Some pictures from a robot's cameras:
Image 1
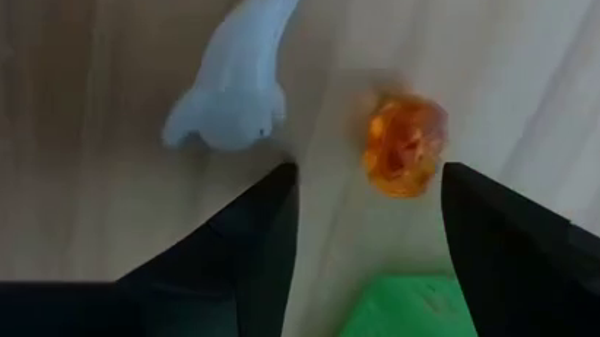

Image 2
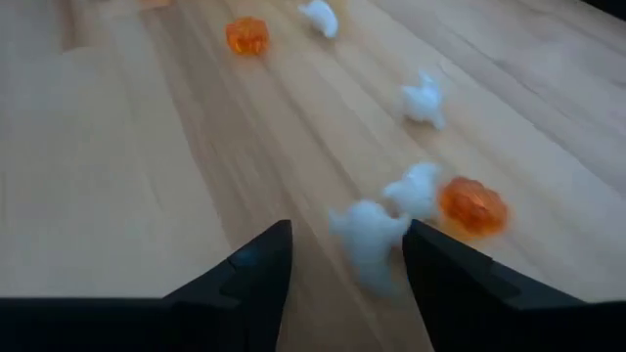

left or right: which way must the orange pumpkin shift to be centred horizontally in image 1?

left

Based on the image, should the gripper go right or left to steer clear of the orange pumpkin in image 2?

left

